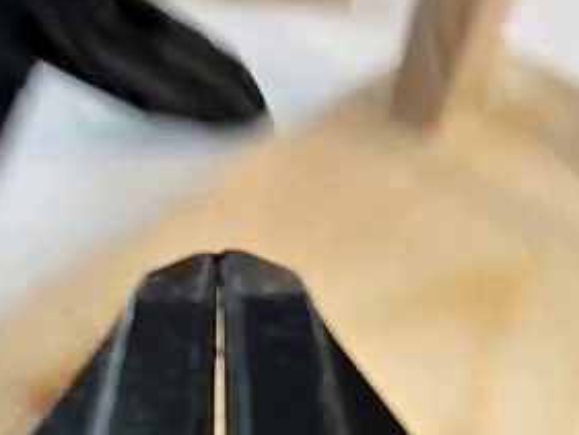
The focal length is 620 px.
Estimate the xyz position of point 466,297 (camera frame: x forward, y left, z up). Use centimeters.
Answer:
(18.0, -4.8, -2.2)

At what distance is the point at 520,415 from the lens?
15.9 cm

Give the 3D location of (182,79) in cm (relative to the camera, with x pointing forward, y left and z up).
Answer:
(20.8, 3.6, 4.6)

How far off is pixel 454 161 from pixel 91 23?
0.122 m

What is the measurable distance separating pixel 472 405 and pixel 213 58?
0.447ft

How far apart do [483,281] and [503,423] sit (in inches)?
1.66

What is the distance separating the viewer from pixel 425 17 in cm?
19.9

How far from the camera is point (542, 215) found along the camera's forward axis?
20.6cm

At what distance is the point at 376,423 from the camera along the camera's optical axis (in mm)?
65

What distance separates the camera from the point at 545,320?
18.0cm

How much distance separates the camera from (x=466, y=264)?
188mm

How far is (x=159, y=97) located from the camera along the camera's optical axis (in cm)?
20.6

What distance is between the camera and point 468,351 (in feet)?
0.553

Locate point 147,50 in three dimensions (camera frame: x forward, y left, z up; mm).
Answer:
(199, 46, 53)

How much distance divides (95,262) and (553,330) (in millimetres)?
125

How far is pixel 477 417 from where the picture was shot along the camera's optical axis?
156 mm

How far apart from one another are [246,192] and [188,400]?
0.438ft
